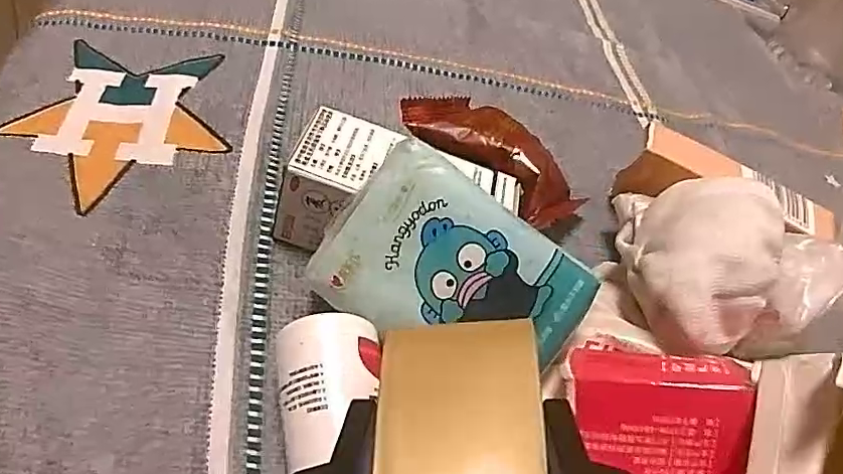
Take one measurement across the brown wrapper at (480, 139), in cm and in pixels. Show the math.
Actual size: about 7.9 cm
Edge pixels: (422, 95), (578, 213)
Size in the image = sqrt((578 - 422)^2 + (213 - 95)^2) = 196 px
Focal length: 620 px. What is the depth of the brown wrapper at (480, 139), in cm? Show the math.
Depth = focal length * actual size / size in the image = 620 * 7.9 / 196 = 25.0 cm
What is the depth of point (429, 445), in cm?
10.6
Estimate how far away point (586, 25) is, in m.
0.401
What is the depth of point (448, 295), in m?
0.175
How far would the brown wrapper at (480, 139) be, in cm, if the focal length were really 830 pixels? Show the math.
Depth = focal length * actual size / size in the image = 830 * 7.9 / 196 = 33.5 cm
